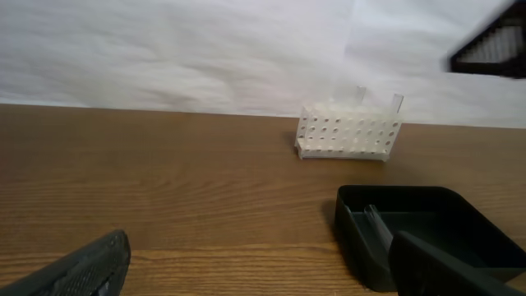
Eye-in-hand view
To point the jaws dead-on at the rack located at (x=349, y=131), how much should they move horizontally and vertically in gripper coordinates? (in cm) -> Right: 15.6 cm, down: 11.1 cm
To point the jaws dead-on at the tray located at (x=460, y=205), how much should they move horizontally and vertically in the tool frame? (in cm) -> Right: 27.4 cm, down: 15.7 cm
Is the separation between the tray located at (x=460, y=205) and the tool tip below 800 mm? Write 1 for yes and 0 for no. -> 1
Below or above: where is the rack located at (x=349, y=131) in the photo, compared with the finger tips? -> Above
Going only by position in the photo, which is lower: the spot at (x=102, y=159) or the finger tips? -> The finger tips
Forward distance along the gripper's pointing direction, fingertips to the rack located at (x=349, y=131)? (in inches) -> 15.0 in
